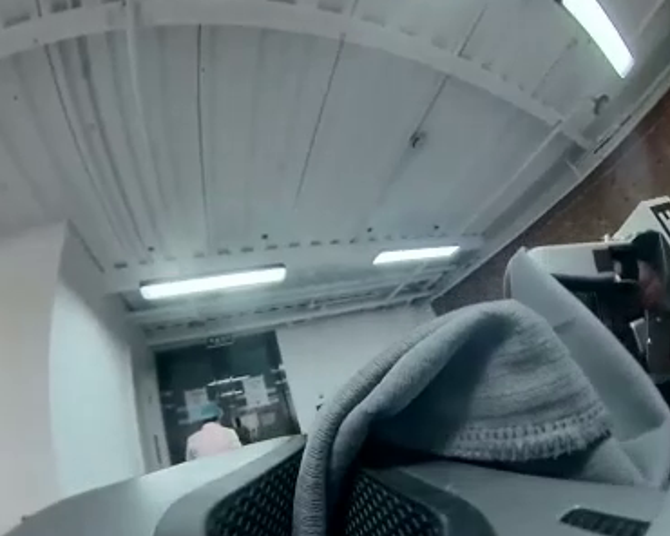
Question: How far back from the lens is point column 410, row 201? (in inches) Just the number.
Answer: 115.0

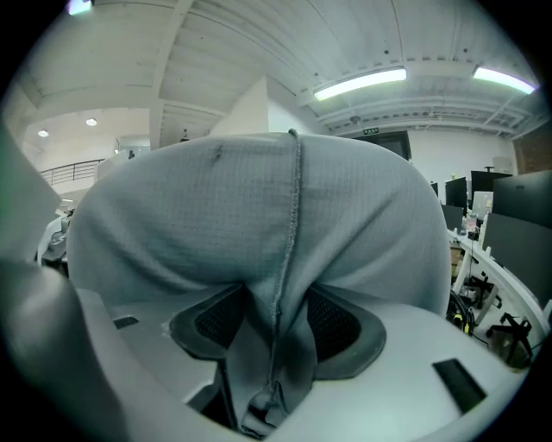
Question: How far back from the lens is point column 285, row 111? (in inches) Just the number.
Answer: 63.1

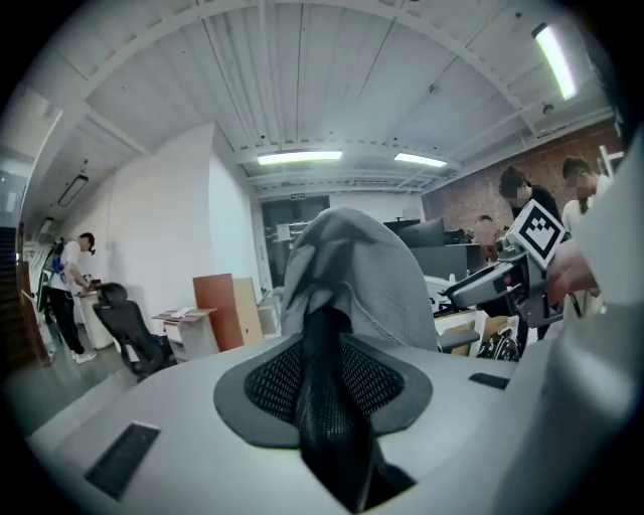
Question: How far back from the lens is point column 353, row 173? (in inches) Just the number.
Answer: 123.5

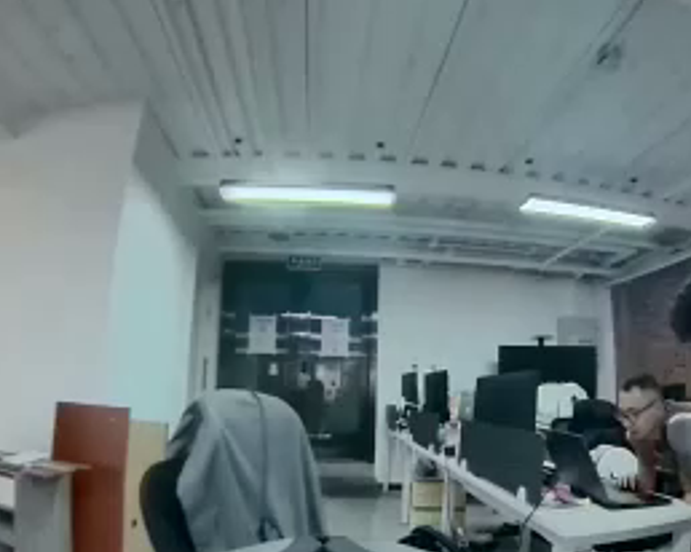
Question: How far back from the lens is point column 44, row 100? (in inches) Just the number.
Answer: 89.1

